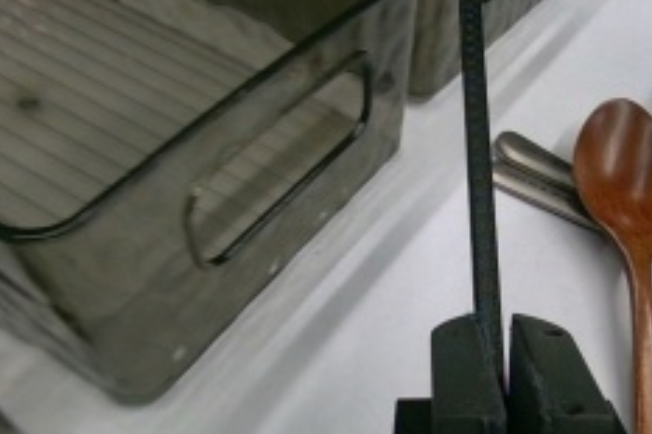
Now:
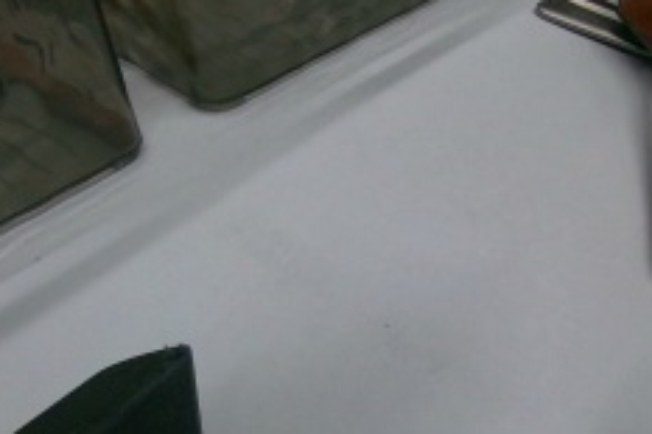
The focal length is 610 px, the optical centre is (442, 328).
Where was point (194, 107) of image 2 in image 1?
[115, 402]
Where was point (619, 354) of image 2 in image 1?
out of view
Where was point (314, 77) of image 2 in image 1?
[251, 324]
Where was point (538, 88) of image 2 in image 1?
hidden
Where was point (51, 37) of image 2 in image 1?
out of view
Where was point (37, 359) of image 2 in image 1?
out of view
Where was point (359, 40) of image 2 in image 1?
[295, 256]
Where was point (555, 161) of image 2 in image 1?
hidden
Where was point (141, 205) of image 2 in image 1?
out of view
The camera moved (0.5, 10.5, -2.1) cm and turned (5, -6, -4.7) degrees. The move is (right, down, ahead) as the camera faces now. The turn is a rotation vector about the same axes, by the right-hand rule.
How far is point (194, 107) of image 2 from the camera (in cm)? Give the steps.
Same point in image 1: (115, 402)
Lens distortion: small
With the camera's turn undone = (115, 402) rotated by (-5, 6, 4.7) degrees = (183, 428)
Shift in y = 428 - 107 = 321 px
Pixels from centre = 428 - 328 = 100 px
Depth = (focal length × move down - pixels from centre × move ahead) / shift = (610 × 10.5 - 100 × (-2.1)) / 321 = (6405 - (-210)) / 321 = 6615 / 321 = 20.6 cm
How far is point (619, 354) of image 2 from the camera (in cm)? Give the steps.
Same point in image 1: out of view, so can't triangulate
Depth by eye ≈ 16.3 cm
